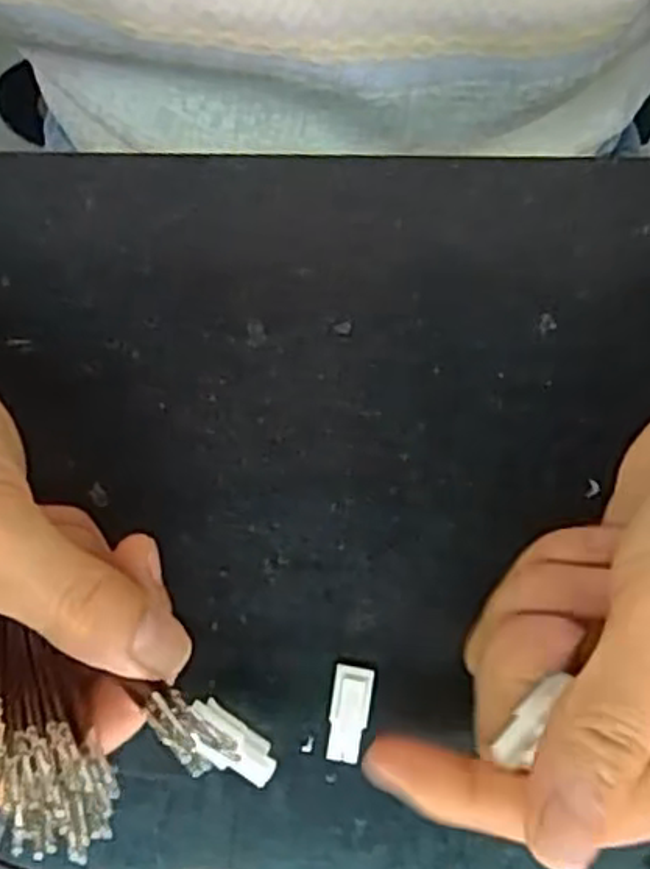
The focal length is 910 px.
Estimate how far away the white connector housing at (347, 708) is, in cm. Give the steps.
Edge pixels: (356, 665), (342, 764)
True size ≈ 2.8 cm
Size in pixels = √((356 − 342)² + (764 − 665)²) = 100 px
Depth = focal length × true size / size in pixels = 910 × 2.8 / 100 = 25.5 cm
